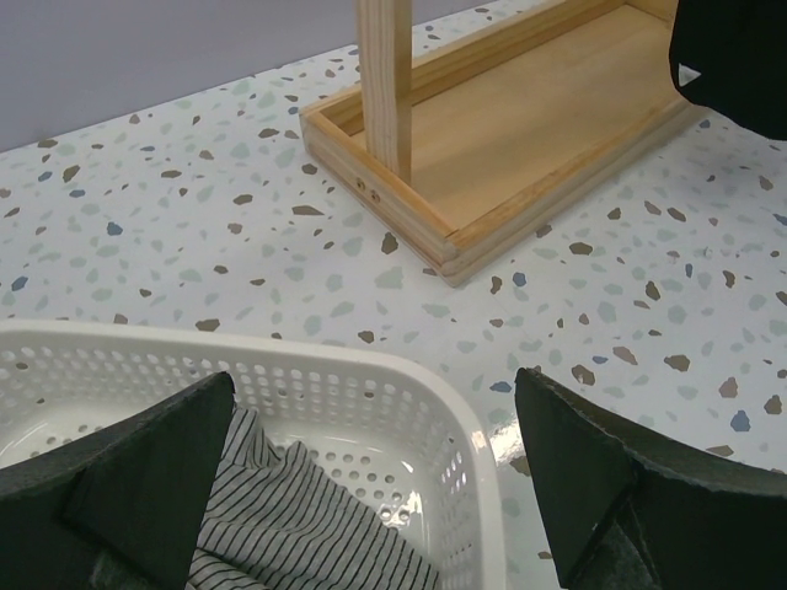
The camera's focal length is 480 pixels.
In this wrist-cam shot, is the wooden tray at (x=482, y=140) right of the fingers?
Yes.

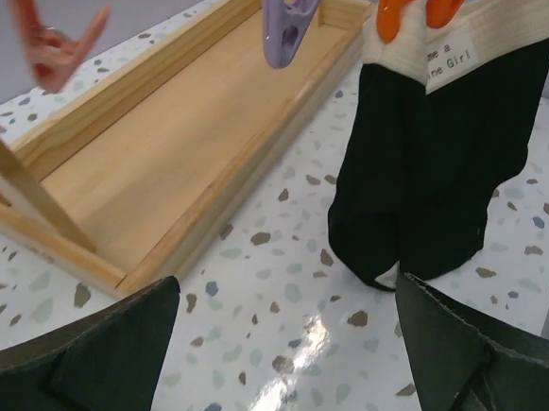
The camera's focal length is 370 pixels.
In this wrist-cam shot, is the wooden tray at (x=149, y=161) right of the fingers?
No.

